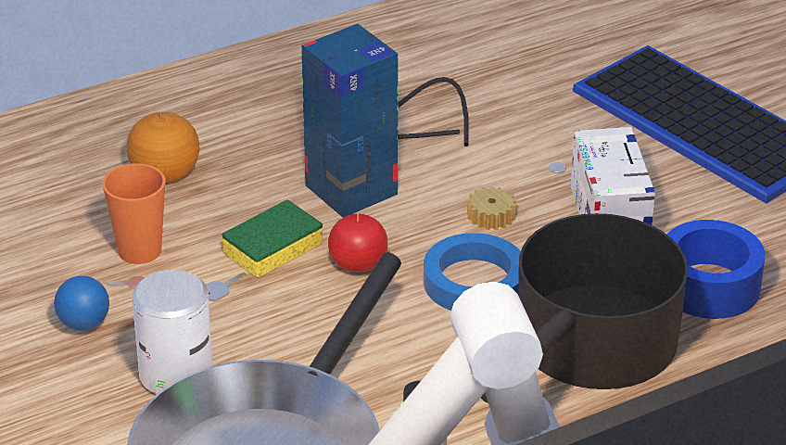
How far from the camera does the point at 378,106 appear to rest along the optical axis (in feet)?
7.767

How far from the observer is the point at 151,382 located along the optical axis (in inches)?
85.80

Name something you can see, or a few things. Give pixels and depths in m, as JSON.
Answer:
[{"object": "gear", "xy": [491, 208], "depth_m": 2.406}, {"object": "sponge", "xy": [272, 238], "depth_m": 2.349}]

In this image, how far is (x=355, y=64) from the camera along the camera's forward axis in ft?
7.632

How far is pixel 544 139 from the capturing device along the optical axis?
100.21 inches

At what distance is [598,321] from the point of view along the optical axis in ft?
7.028

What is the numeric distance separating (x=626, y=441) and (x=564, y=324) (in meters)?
0.419

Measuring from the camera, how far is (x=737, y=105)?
8.439 ft

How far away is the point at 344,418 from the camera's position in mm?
2131

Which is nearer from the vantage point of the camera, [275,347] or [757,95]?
[275,347]

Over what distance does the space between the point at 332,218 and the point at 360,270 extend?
11.7 cm

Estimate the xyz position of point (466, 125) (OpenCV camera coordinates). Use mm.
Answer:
(86, -113, 2558)

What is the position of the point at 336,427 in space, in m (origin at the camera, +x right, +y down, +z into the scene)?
(-0.055, 0.200, 2.137)

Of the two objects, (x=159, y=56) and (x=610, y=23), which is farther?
(x=159, y=56)

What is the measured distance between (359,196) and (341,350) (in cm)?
29.1

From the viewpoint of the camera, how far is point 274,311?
2296 millimetres

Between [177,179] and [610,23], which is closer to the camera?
[177,179]

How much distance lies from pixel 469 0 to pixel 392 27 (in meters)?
0.117
